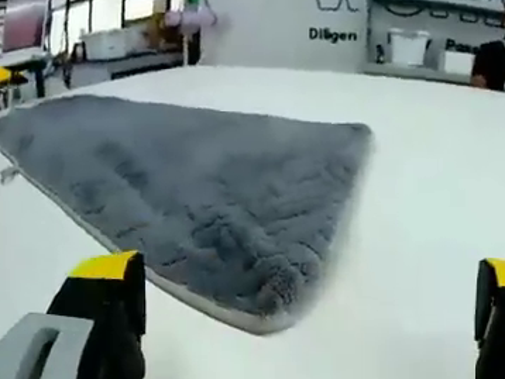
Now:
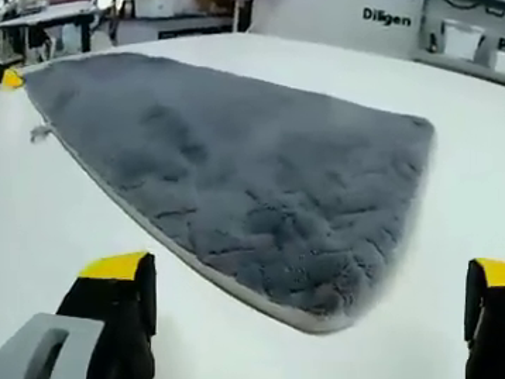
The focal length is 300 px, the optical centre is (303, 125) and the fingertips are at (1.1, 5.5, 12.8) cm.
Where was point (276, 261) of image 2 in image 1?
[221, 269]
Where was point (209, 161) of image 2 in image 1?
[159, 184]
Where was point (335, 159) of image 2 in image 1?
[271, 172]
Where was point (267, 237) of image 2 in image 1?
[211, 250]
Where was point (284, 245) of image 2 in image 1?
[226, 255]
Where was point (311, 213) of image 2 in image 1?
[246, 222]
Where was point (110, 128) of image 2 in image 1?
[69, 164]
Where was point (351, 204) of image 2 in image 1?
[286, 211]
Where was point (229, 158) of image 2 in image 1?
[177, 180]
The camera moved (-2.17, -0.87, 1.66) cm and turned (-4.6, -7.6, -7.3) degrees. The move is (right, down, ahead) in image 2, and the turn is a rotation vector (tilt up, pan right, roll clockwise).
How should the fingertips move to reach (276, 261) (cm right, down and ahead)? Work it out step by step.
In image 1: (221, 269)
Lens distortion: too large to triangulate
Depth ≈ 14.2 cm
Right of the camera ≈ -1.4 cm
Down from the camera ≈ 7.0 cm
Offset = (right, down, depth) - fingertips = (-1.4, 7.0, 14.2) - (1.1, 5.5, 12.8) = (-2.5, 1.5, 1.4) cm
If I closed now, would that point be between the fingertips? maybe
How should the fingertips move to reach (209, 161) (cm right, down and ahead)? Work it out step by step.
In image 1: (159, 184)
Lens distortion: too large to triangulate
Depth ≈ 22.8 cm
Right of the camera ≈ -7.5 cm
Down from the camera ≈ 2.9 cm
Offset = (right, down, depth) - fingertips = (-7.5, 2.9, 22.8) - (1.1, 5.5, 12.8) = (-8.6, -2.6, 10.0) cm
If I closed now, would that point be between the fingertips? no
